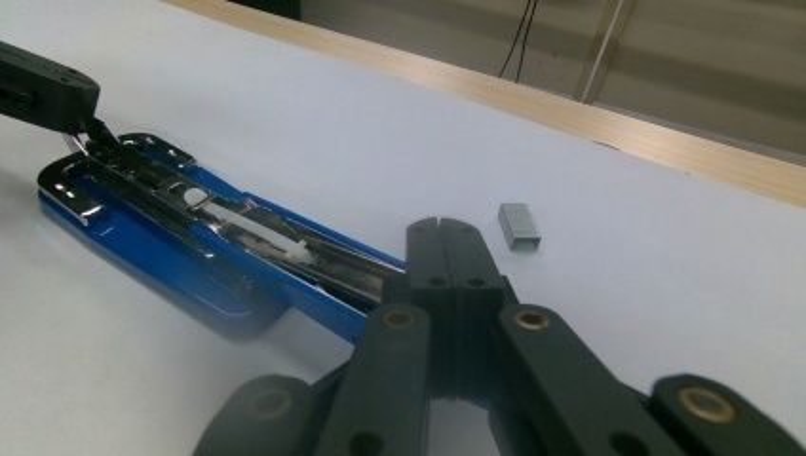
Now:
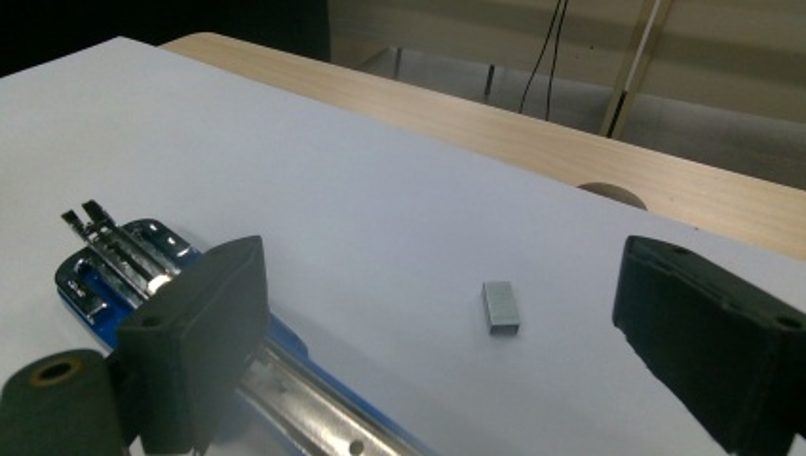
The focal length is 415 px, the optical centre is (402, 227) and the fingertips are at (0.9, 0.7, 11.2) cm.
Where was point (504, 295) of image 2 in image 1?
[522, 214]
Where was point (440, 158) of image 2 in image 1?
[439, 103]
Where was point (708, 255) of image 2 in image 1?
[701, 194]
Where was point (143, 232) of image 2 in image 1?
[139, 145]
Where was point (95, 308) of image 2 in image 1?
[90, 209]
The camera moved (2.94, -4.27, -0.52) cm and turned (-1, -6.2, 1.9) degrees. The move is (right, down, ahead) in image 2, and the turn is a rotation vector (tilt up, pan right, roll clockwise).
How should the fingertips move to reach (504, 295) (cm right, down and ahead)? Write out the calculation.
In image 1: (522, 214)
Lens distortion: small
With the camera's turn undone = (522, 214) rotated by (1, 6.2, -1.9) degrees = (572, 201)
Parallax in y = 201 - 295 = -94 px
Pixels from centre = 201 - 227 = -26 px
Depth = (focal length * move down - pixels from centre * move ahead) / parallax = (415 * (-4.27) - (-26) * (-0.52)) / (-94) = (-1772.05 - 13.52) / (-94) = -1785.57 / (-94) = 19.0 cm
Right of the camera = (x - centre x) * depth / focal length = (504 - 402) * 19.0 / 415 = 4.7 cm
Down from the camera = (y - centre y) * depth / focal length = (295 - 227) * 19.0 / 415 = 3.1 cm
From the fingertips = (right, down, depth) - fingertips = (4.7, 3.1, 19.0) - (0.9, 0.7, 11.2) = (3.8, 2.4, 7.8) cm
Would closing now pinch that exact spot? no
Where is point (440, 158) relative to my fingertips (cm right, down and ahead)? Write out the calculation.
In image 1: (439, 103)
Lens distortion: small
With the camera's turn undone = (439, 103) rotated by (1, 6.2, -1.9) degrees = (481, 91)
Parallax in y = 91 - 158 = -67 px
Pixels from centre = 91 - 227 = -136 px
Depth = (focal length * move down - pixels from centre * move ahead) / parallax = (415 * (-4.27) - (-136) * (-0.52)) / (-67) = (-1772.05 - 70.72) / (-67) = -1842.77 / (-67) = 27.5 cm
Right of the camera = (x - centre x) * depth / focal length = (440 - 402) * 27.5 / 415 = 2.5 cm
Down from the camera = (y - centre y) * depth / focal length = (158 - 227) * 27.5 / 415 = -4.6 cm
From the fingertips = (right, down, depth) - fingertips = (2.5, -4.6, 27.5) - (0.9, 0.7, 11.2) = (1.6, -5.3, 16.3) cm
Would closing now pinch that exact spot? no
